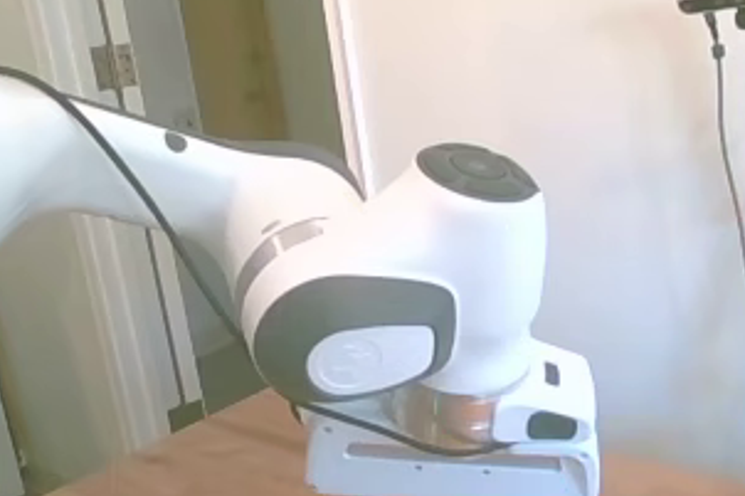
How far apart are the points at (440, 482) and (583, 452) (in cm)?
9.9
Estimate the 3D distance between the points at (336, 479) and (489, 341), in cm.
17.1
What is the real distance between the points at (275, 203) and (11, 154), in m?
0.16
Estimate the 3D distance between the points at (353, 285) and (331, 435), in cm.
16.7
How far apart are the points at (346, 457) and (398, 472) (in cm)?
3.6
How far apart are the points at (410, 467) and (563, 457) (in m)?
0.10
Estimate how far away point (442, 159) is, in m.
0.52
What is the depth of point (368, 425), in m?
0.62
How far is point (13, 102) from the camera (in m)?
0.44
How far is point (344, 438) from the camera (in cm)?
62.9
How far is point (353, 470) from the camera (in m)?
0.65
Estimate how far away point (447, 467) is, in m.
0.64
